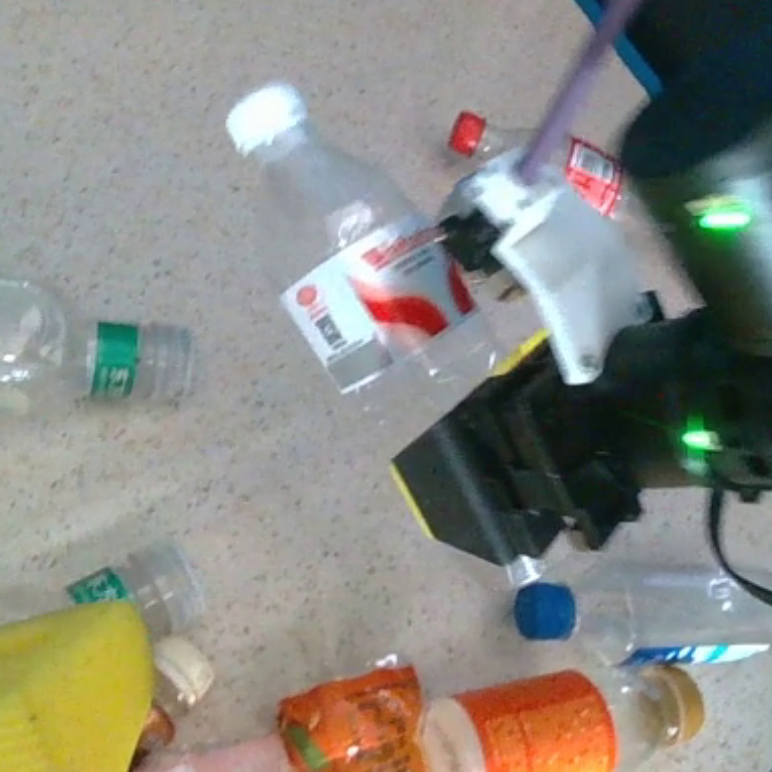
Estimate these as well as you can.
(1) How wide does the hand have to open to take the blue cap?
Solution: 3 cm
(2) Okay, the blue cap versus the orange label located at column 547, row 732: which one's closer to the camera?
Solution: the orange label
